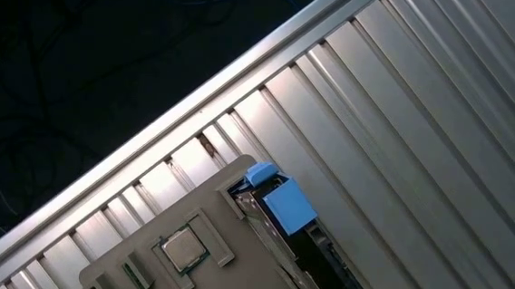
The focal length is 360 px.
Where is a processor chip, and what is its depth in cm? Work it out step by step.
Pixel: (183, 248)
Edges: (172, 234), (194, 263)
Apparent span = √((194 − 172)² + (263 − 234)²) = 36 px
True span ≈ 3.4 cm
Depth = focal length × true span ÷ apparent span = 360 × 3.4 ÷ 36 = 34.0 cm
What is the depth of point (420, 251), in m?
0.365
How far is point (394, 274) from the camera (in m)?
0.363
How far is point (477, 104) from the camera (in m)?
0.371
